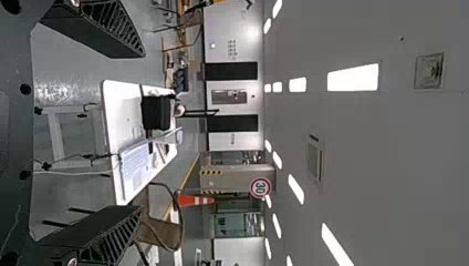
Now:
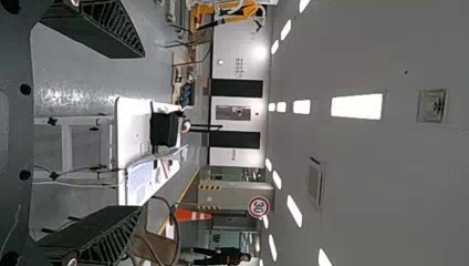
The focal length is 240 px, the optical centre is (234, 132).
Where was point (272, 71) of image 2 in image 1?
[266, 51]
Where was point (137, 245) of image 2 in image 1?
[141, 231]
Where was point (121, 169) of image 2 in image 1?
[113, 154]
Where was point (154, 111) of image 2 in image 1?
[144, 94]
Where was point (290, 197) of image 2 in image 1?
[291, 176]
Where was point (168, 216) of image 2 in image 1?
[172, 203]
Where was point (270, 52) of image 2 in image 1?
[262, 32]
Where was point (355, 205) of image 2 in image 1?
[355, 178]
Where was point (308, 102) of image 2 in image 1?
[303, 80]
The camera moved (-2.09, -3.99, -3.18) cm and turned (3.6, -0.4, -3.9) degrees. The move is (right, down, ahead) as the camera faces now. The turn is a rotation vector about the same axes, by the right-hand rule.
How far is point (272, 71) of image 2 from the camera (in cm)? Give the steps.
Same point in image 1: (266, 51)
Lens distortion: small
Without the rotation = (266, 51) rotated by (-3.6, 0.4, 3.9) degrees = (272, 70)
Shift in y = 70 - 71 = -1 px, too small to triangulate
Depth ≈ 913.5 cm
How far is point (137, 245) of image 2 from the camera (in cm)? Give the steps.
Same point in image 1: (141, 231)
Lens distortion: small
Without the rotation = (141, 231) rotated by (-3.6, 0.4, 3.9) degrees = (133, 242)
Shift in x = 133 - 137 = -4 px, too small to triangulate
Depth ≈ 195.9 cm
